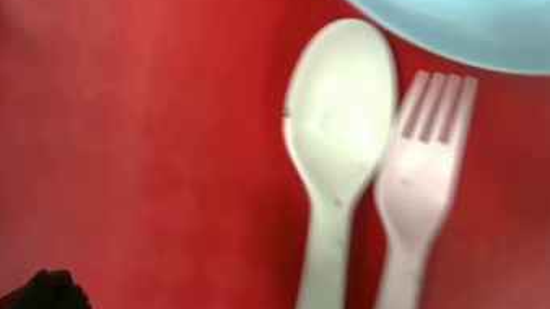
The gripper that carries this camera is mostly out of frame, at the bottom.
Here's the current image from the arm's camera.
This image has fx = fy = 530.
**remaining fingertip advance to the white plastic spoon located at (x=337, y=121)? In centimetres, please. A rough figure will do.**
7 cm

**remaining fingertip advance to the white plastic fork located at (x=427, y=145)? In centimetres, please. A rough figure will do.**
7 cm

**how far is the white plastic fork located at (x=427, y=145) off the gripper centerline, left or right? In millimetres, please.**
right: 29 mm

